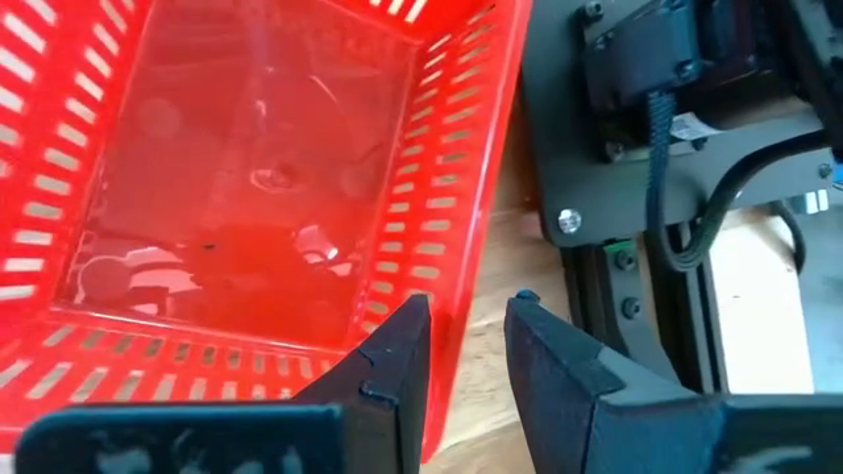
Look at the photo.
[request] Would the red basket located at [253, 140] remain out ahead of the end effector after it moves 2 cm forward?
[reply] Yes.
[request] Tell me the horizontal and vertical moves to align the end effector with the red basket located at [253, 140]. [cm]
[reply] Left by 7.2 cm, then up by 3.6 cm.
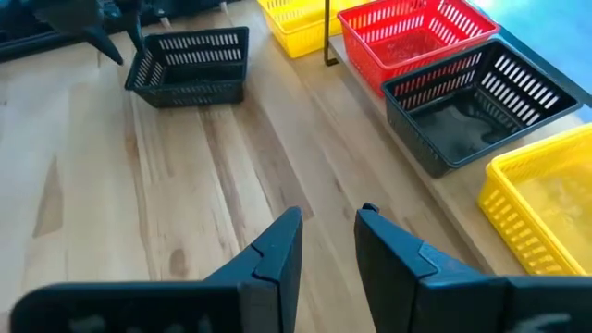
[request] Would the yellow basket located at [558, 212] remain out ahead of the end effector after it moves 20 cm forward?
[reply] No.
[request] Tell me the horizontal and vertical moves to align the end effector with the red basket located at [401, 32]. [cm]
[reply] Right by 13.3 cm, then up by 8.7 cm.
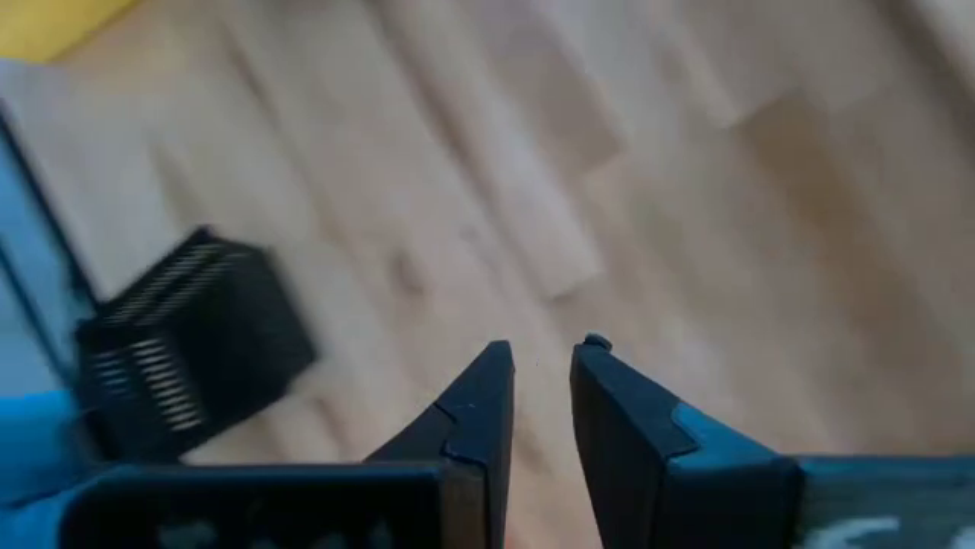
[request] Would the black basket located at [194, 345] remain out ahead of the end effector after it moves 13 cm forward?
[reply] Yes.
